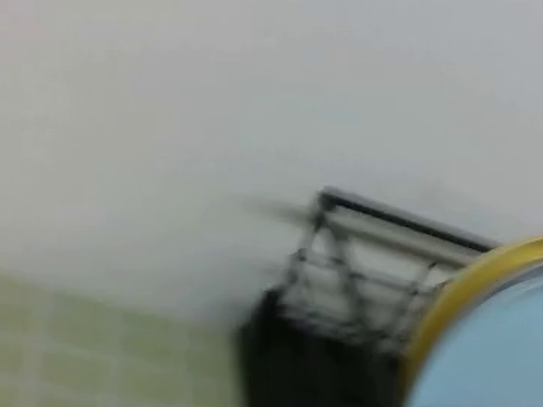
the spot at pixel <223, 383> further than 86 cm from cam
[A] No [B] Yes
A
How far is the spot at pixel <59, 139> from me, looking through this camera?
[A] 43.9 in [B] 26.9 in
B
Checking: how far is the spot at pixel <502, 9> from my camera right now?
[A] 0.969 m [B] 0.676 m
B
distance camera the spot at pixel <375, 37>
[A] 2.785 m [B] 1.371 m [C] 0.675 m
C
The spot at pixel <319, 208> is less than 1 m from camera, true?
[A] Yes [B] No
A
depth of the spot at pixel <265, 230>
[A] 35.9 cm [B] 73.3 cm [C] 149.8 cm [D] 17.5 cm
B
